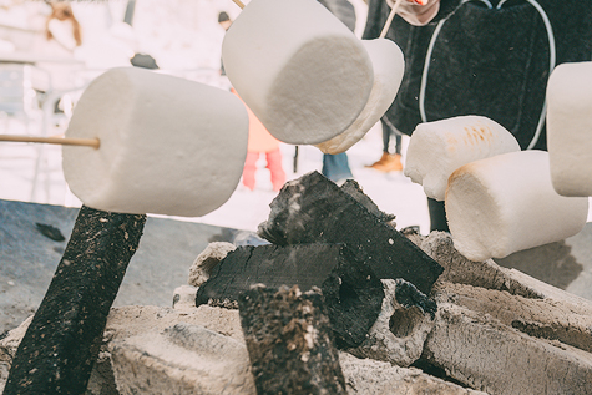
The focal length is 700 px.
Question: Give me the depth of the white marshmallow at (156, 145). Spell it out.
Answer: Twenty-two centimetres

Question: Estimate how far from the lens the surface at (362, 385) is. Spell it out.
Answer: Twenty-six centimetres

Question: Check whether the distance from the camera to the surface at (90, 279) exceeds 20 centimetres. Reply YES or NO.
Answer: YES

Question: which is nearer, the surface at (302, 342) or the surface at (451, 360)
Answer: The surface at (302, 342)

